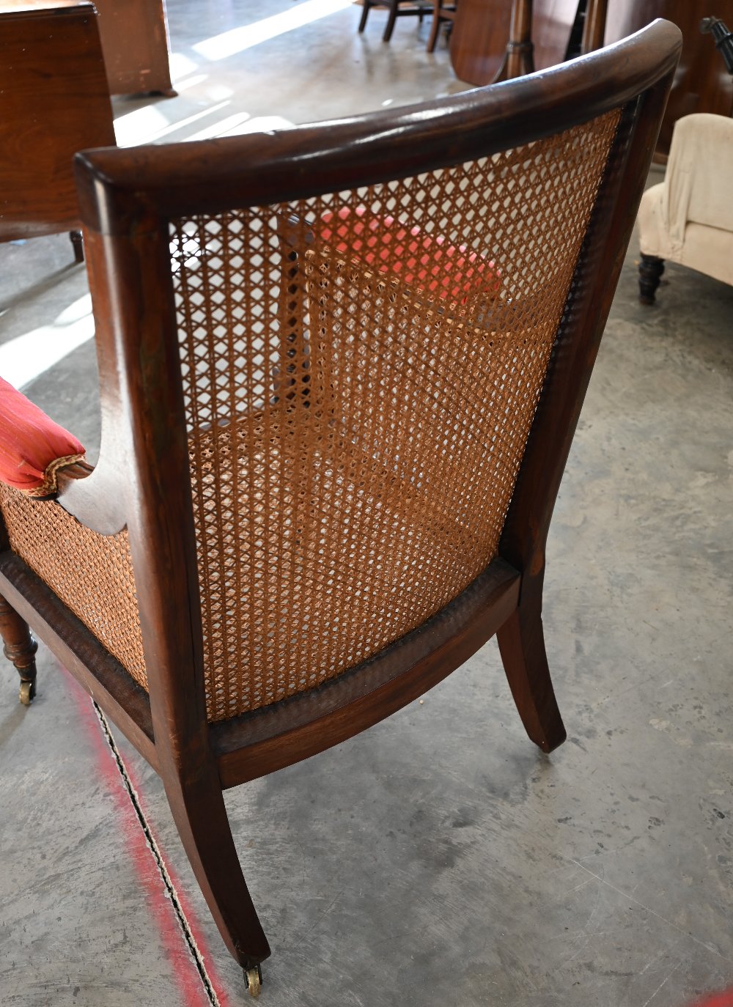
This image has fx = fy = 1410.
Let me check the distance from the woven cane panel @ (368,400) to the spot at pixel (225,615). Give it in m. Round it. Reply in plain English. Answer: Straight-line distance, the woven cane panel @ (368,400) to the spot at pixel (225,615): 0.3 m.
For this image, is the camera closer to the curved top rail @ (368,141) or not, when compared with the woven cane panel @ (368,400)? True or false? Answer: True
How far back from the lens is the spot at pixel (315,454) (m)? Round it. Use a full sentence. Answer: The spot at pixel (315,454) lies at roughly 1.5 m from the camera.
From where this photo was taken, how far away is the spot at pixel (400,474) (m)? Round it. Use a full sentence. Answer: From where the picture was taken, the spot at pixel (400,474) is about 1.7 m away.
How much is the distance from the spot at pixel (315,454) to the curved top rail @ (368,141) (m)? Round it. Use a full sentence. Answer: The spot at pixel (315,454) and the curved top rail @ (368,141) are 0.4 m apart.
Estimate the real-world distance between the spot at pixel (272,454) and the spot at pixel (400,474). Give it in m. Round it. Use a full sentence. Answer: The Euclidean distance from the spot at pixel (272,454) to the spot at pixel (400,474) measures 0.2 m.
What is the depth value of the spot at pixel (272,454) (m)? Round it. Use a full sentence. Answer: The camera is separated from the spot at pixel (272,454) by 1.5 m.
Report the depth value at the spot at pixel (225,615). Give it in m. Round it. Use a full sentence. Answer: In this image, the depth of the spot at pixel (225,615) is roughly 1.6 m.
